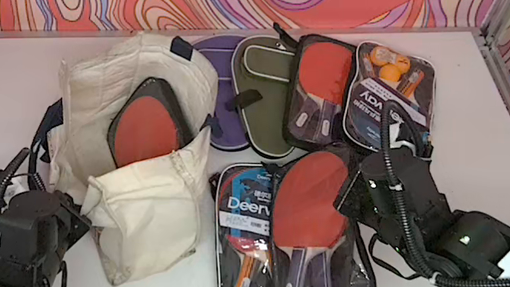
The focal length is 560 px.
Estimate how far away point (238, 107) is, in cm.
105.6
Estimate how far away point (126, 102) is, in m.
1.030
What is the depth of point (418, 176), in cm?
58.8
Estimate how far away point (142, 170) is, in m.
0.797
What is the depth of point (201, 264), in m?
0.899
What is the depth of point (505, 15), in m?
1.206
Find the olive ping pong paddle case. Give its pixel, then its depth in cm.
(265, 72), 110.3 cm
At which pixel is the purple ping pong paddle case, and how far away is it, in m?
(233, 135), 1.043 m
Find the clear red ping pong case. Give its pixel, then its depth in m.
(321, 84), 1.085 m
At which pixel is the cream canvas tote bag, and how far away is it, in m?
(143, 215), 0.816 m
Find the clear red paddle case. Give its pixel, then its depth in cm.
(151, 123), 99.3 cm
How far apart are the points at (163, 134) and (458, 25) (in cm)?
75.5
